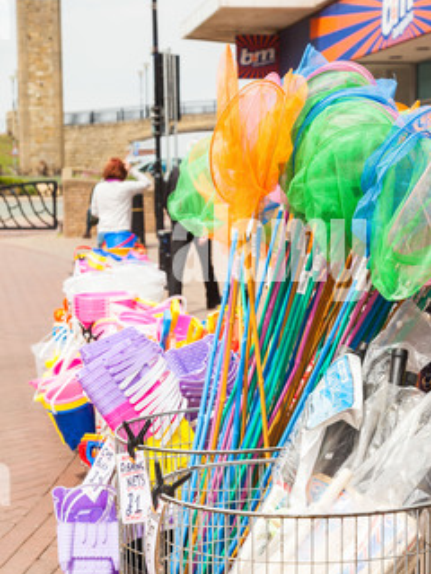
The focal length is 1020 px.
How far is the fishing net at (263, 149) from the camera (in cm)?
234.6
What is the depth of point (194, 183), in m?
2.770
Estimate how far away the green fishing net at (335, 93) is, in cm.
241.4
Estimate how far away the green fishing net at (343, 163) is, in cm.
218.8
